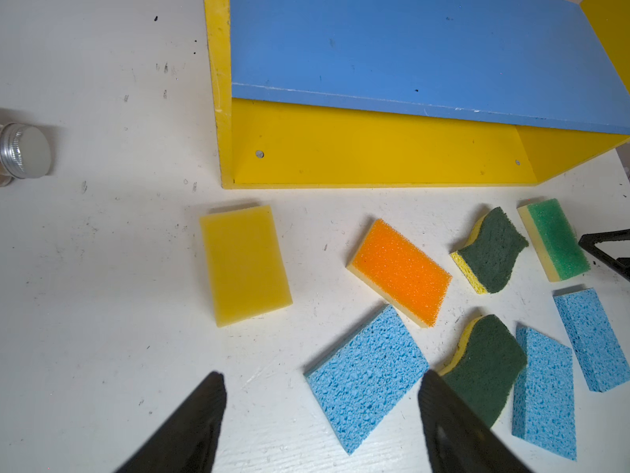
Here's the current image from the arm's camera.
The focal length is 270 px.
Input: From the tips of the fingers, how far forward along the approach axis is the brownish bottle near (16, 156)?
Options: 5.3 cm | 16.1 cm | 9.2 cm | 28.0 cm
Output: 16.1 cm
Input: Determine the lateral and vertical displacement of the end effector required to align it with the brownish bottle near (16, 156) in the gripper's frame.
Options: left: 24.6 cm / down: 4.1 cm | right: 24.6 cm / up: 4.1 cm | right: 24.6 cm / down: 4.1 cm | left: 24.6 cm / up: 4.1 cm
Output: left: 24.6 cm / up: 4.1 cm
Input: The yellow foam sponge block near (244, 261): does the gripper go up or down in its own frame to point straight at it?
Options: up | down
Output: down
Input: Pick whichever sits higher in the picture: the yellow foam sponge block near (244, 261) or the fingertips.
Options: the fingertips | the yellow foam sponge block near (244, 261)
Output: the yellow foam sponge block near (244, 261)
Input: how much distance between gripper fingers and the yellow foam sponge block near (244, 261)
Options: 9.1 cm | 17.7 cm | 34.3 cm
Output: 17.7 cm
